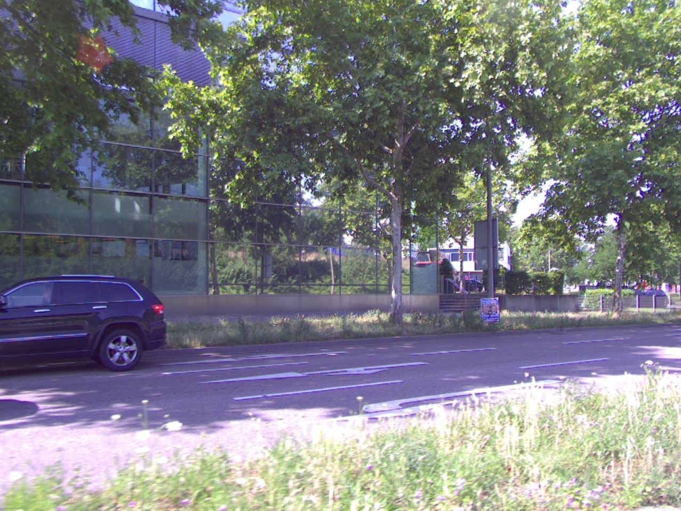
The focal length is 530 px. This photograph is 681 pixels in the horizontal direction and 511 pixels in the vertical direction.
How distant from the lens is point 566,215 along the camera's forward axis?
92.9 ft

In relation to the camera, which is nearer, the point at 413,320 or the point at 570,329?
the point at 413,320

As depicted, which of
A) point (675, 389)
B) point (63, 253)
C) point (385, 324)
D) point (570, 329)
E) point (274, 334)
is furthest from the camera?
point (63, 253)

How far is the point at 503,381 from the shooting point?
796 centimetres

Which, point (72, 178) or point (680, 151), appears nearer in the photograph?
point (72, 178)

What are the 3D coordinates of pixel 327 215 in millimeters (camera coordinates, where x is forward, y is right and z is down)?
(39316, -1075, -2874)

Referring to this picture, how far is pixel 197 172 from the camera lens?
28591 mm

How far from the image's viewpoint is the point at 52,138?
11.3 meters

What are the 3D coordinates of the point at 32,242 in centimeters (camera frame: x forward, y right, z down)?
(5712, -3514, -144)

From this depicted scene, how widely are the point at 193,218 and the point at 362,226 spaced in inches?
465

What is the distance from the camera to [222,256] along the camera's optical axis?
65.1 m

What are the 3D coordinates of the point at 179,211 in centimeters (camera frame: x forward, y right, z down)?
(3381, -1056, -277)

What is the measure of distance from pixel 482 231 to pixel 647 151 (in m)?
8.34

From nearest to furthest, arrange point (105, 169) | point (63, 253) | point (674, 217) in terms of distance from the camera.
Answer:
1. point (105, 169)
2. point (674, 217)
3. point (63, 253)

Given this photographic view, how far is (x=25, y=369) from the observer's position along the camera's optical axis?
876cm

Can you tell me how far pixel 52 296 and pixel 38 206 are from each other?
1831cm

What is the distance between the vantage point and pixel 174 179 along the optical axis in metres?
31.3

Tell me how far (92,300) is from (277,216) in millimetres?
26056

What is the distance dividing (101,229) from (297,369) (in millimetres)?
16072

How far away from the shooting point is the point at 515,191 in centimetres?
2718

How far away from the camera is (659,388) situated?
18.5ft

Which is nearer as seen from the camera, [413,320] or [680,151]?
[413,320]

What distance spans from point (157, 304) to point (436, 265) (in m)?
24.9
